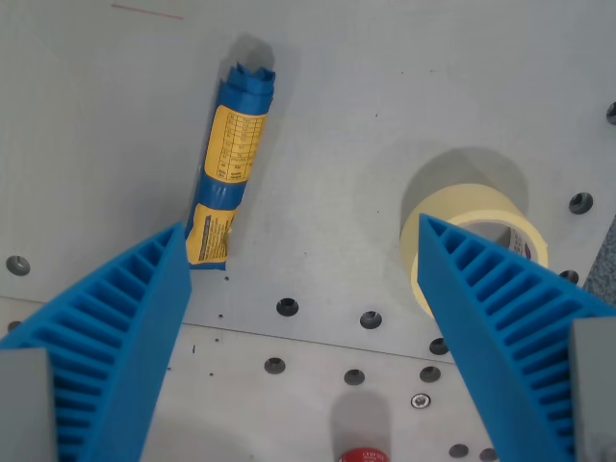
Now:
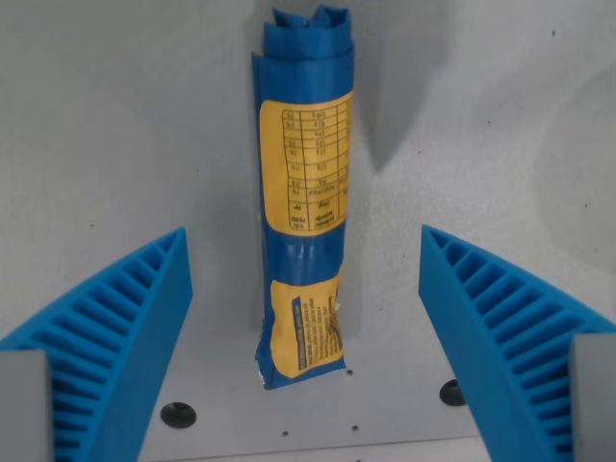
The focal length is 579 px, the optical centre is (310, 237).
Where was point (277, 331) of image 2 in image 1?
[192, 233]
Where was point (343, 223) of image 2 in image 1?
[245, 181]
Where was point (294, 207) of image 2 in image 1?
[221, 164]
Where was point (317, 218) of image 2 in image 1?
[231, 174]
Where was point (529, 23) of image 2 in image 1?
[364, 107]
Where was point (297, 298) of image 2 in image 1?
[209, 216]
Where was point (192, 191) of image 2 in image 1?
[165, 141]
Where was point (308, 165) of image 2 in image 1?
[234, 144]
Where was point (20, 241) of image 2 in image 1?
[52, 141]
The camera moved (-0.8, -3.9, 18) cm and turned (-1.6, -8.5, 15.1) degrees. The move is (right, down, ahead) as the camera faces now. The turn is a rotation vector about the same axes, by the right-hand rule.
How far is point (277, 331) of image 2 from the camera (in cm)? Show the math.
Same point in image 1: (192, 233)
Lens distortion: small
Without the rotation = (192, 233) rotated by (1.6, 8.5, -15.1) degrees = (279, 236)
Disparity in y = 236 − 331 = -95 px
Pixels from centre = 236 − 237 = -1 px
Depth = (focal length × move down − pixels from centre × move ahead) ÷ disparity = (579 × (-3.9) − (-1) × 18) ÷ (-95) = (-2258.1 − (-18)) ÷ (-95) = -2240.1 ÷ (-95) = 23.6 cm
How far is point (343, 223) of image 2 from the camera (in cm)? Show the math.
Same point in image 1: (245, 181)
Lens distortion: small
Without the rotation = (245, 181) rotated by (1.6, 8.5, -15.1) degrees = (316, 173)
Disparity in y = 173 − 223 = -50 px
Pixels from centre = 173 − 237 = -64 px
Depth = (focal length × move down − pixels from centre × move ahead) ÷ disparity = (579 × (-3.9) − (-64) × 18) ÷ (-50) = (-2258.1 − (-1152)) ÷ (-50) = -1106.1 ÷ (-50) = 22.1 cm
